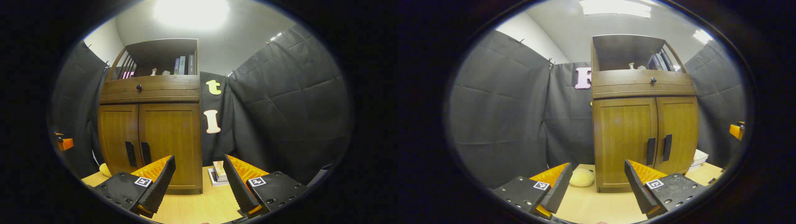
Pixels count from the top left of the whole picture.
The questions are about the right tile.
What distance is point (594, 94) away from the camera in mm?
428

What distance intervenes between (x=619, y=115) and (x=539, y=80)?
1135mm

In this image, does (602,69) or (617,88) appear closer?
(617,88)

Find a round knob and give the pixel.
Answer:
(653,80)

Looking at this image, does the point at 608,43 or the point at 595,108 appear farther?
the point at 608,43

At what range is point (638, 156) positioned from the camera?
356mm

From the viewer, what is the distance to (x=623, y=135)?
38.1 cm

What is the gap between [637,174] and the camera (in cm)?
9.3

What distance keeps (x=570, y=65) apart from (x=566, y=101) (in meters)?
0.617

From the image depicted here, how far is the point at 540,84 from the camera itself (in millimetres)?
1048

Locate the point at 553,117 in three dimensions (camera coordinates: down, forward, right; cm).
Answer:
(4.9, 101.2, -47.4)

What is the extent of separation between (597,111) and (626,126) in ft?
0.456

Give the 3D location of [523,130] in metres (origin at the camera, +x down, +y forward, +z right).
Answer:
(0.184, 0.760, -0.708)

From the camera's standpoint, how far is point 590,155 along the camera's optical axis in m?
0.952

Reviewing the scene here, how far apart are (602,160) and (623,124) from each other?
0.195 meters

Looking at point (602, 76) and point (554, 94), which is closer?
point (602, 76)

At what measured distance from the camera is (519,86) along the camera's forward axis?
0.755m

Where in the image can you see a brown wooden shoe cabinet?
[643, 109]

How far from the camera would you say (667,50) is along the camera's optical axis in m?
0.500
